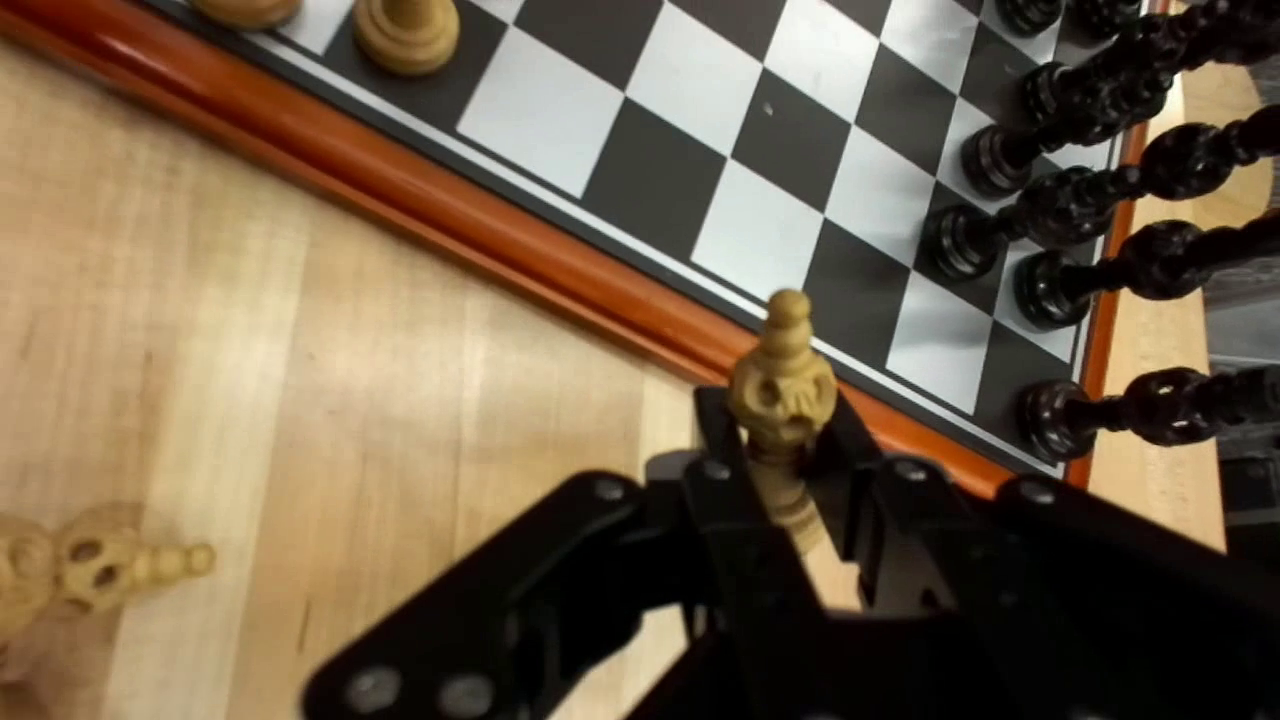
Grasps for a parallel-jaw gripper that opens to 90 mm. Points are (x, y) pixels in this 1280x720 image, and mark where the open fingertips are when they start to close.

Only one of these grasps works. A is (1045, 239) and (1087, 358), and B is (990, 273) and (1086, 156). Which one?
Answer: B

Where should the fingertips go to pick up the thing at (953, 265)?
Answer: [[1014, 156], [1055, 273]]

